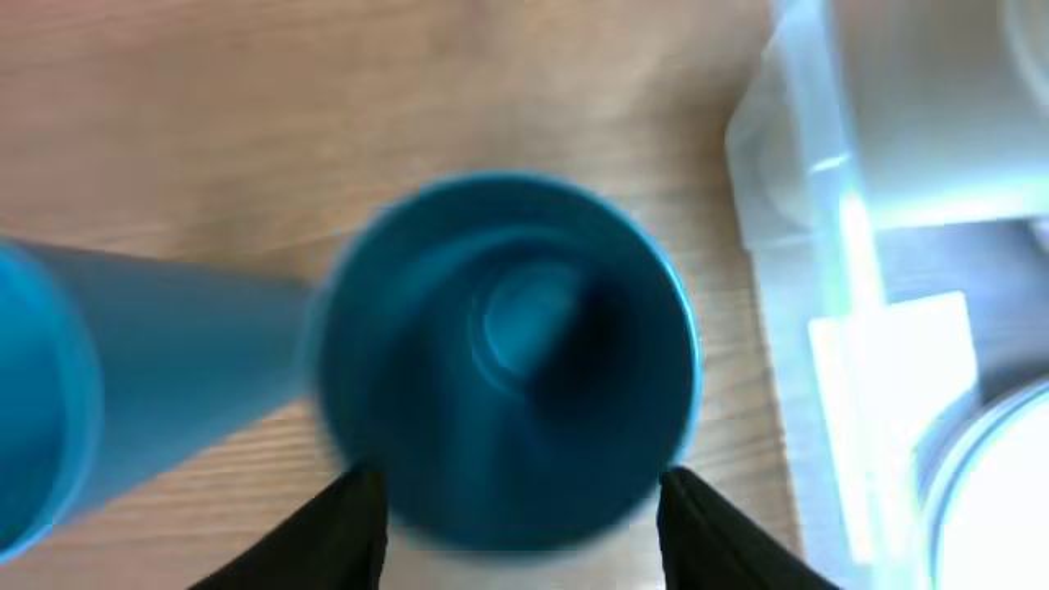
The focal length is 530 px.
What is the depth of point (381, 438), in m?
0.15
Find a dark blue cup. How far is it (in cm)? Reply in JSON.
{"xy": [504, 344], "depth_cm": 27.7}
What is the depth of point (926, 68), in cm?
11.8
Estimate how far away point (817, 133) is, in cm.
14.3
